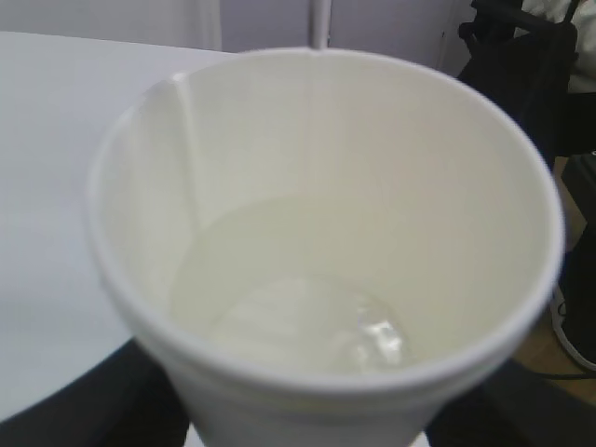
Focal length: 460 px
- Tell me the distance from the camera to the surface at column 1, row 150. Round it.
- About 0.41 m
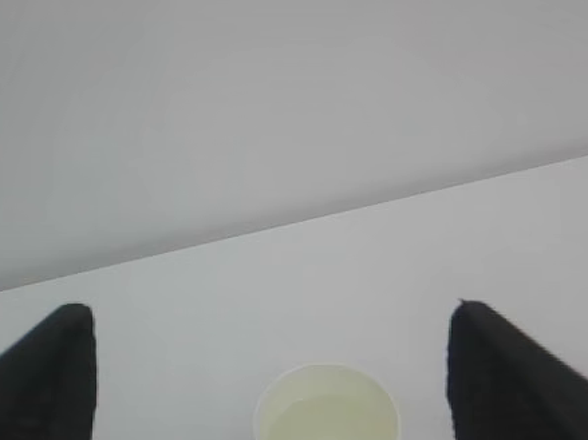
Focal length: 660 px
- Tell me the distance from the camera to the surface at column 180, row 163. Round it.
- About 0.56 m
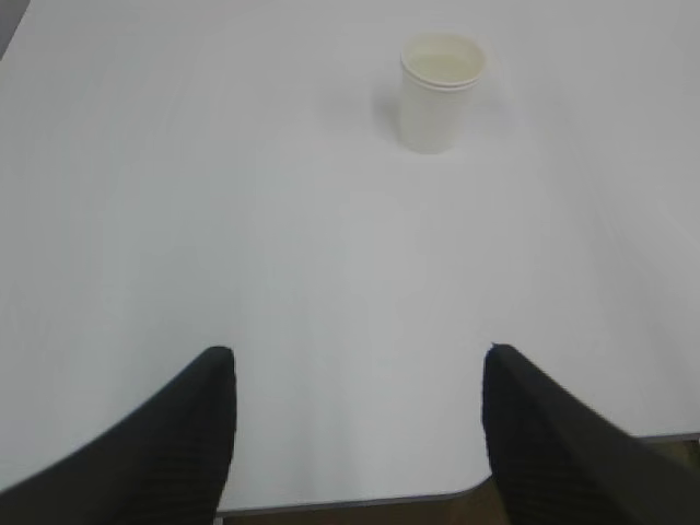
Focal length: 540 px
- Tell me the distance from the camera to the surface at column 443, row 118. Round it.
- About 0.47 m
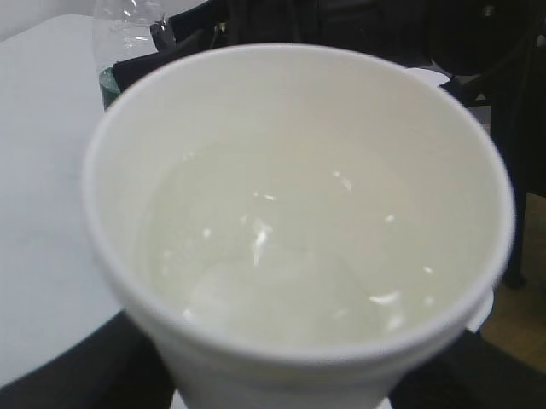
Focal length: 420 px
- Tell me the distance from the camera to the surface at column 21, row 310. Round it.
- About 0.26 m
